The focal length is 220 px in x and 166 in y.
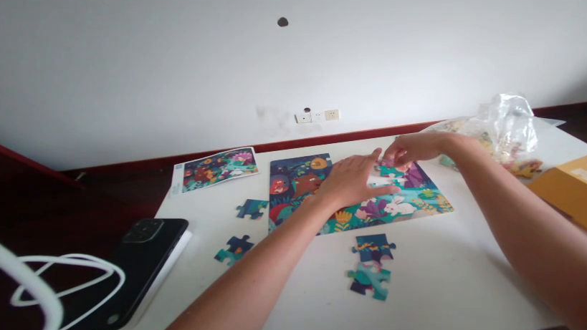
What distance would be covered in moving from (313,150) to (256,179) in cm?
15.0

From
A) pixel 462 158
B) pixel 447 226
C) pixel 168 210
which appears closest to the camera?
pixel 462 158

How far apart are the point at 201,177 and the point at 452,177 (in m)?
0.519

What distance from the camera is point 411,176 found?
15.78 inches

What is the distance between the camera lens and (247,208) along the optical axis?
43.7 centimetres

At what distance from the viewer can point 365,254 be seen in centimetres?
32.0

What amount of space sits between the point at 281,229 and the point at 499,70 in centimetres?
161.7

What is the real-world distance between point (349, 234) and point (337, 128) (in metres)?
1.142

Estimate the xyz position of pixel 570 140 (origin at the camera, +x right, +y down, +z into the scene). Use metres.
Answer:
(0.586, -0.065, 0.360)

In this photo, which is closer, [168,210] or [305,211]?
[305,211]

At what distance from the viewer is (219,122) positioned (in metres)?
2.118

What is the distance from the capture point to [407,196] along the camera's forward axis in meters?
0.368

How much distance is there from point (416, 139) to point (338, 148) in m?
0.208

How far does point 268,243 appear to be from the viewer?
0.317 meters

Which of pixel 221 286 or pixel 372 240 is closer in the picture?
pixel 221 286

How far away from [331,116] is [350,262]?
3.813 ft

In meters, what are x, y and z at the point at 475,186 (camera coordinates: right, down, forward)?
(0.246, 0.040, 0.260)

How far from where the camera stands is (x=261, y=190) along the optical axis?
463mm

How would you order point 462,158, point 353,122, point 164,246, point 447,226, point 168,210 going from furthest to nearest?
point 353,122, point 168,210, point 164,246, point 447,226, point 462,158

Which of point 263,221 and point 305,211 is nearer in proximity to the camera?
point 305,211

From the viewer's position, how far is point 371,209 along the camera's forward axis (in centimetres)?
37.2

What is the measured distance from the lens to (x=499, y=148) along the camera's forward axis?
1.062 ft

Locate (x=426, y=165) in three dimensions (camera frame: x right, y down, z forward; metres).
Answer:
(0.275, 0.001, 0.413)
